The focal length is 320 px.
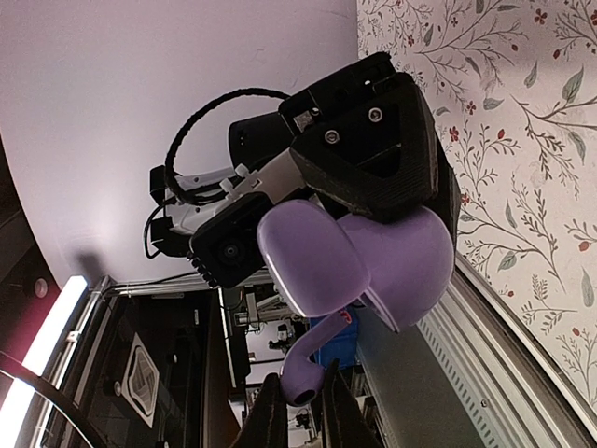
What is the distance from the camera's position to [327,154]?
120mm

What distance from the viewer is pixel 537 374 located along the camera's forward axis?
0.23 meters

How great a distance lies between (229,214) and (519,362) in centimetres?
31.3

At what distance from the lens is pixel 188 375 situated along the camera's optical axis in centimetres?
490.3

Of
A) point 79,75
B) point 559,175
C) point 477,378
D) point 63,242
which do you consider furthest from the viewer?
point 63,242

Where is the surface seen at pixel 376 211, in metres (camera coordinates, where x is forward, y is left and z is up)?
(0.083, -0.020, 0.003)

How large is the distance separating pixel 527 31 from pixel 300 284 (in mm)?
286

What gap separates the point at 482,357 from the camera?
0.31 m

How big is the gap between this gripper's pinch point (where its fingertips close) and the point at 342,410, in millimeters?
27

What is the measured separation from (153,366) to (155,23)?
167.05 inches

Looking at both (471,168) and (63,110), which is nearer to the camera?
(471,168)

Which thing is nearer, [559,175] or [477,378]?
[559,175]

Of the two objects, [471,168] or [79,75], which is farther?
[79,75]

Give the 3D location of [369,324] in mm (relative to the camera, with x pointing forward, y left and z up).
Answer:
(741, -171, -251)

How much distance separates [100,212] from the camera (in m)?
0.73

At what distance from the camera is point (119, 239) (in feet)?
2.55

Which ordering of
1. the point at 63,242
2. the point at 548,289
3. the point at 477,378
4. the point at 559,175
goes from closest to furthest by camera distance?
the point at 559,175, the point at 548,289, the point at 477,378, the point at 63,242

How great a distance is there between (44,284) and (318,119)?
2641 mm

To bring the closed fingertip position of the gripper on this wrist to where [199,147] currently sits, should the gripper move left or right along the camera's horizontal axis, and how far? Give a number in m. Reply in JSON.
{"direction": "left", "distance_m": 0.237}

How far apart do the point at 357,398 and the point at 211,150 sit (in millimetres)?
793

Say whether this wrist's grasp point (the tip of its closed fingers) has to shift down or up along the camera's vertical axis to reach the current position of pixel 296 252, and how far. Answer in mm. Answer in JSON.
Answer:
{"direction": "up", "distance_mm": 46}

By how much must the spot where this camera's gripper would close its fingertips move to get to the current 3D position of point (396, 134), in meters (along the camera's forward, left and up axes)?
(0.033, -0.039, 0.089)

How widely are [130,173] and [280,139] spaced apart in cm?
62.8

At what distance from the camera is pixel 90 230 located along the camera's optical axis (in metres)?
0.75

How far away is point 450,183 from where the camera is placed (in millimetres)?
121

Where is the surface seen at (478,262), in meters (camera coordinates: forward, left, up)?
(0.316, -0.199, -0.046)

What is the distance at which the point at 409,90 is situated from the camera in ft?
0.40
